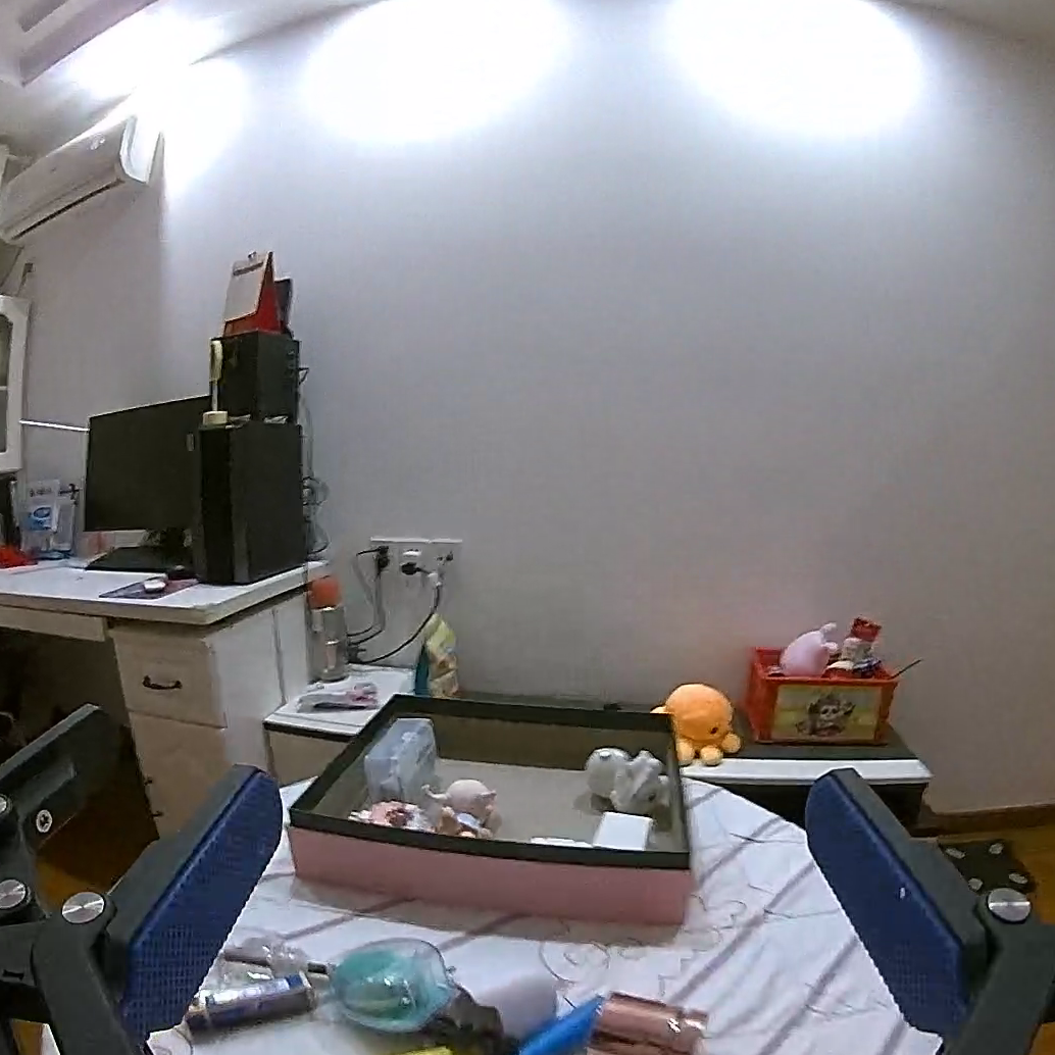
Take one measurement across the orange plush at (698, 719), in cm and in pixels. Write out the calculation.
Actual size ≈ 17.8 cm
Opposite edges: (682, 685), (719, 762)
Apparent size = √((719 - 682)² + (762 - 685)²) = 85 px
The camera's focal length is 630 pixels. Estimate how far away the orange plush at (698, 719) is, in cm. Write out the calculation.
Distance = focal length · actual size / apparent size = 630 · 17.8 / 85 = 131.9 cm
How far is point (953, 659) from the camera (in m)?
1.404
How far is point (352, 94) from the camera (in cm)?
134.2
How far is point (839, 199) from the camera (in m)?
1.221
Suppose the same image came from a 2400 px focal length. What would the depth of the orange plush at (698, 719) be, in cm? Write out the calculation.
Distance = focal length · actual size / apparent size = 2400 · 17.8 / 85 = 502.6 cm
